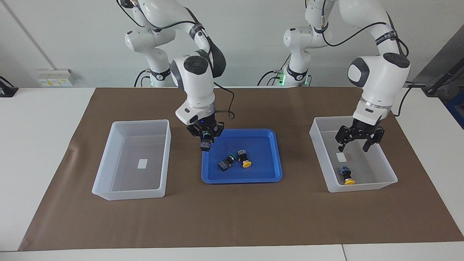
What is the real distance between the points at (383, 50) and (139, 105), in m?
1.078
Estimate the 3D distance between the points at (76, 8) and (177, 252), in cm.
163.6
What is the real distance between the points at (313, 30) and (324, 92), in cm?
33.0
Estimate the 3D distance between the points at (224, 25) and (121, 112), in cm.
96.0
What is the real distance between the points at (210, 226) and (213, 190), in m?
0.138
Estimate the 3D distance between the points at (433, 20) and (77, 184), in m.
2.464
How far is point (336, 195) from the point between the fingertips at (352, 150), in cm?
20.9
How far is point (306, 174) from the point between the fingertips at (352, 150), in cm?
21.6
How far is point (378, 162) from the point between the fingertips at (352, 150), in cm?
22.2
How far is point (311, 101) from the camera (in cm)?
118.8
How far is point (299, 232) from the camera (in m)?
0.811
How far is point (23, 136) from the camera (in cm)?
102.1
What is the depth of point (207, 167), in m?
0.947
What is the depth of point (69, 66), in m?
1.818
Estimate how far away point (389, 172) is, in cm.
87.4
